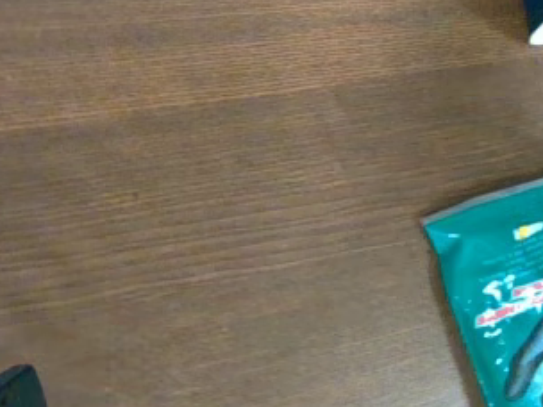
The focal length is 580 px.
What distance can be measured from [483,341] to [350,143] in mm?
147

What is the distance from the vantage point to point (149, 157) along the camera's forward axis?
342 millimetres

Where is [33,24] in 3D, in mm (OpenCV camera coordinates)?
(-133, -101, 339)

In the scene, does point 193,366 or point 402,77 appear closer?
point 193,366

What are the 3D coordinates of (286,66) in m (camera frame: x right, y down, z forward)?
(0.010, -0.084, 0.357)

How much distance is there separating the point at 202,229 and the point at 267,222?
0.038 m

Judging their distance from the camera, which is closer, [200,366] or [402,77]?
[200,366]

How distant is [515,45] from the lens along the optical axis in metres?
0.379

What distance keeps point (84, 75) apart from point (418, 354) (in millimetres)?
258

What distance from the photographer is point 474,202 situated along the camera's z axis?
36.1 cm

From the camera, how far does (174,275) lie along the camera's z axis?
33.9 cm

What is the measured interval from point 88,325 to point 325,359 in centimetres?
13.6

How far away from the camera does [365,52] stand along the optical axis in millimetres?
364

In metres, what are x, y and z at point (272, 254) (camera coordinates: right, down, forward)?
(0.001, 0.030, 0.347)

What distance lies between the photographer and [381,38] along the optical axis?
0.366 metres

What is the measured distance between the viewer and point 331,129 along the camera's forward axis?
1.173ft

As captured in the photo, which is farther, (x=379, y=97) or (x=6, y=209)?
(x=379, y=97)

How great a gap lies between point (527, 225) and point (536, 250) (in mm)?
17

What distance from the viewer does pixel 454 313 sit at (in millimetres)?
352

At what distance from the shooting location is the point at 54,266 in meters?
0.332

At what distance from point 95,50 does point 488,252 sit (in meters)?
0.263
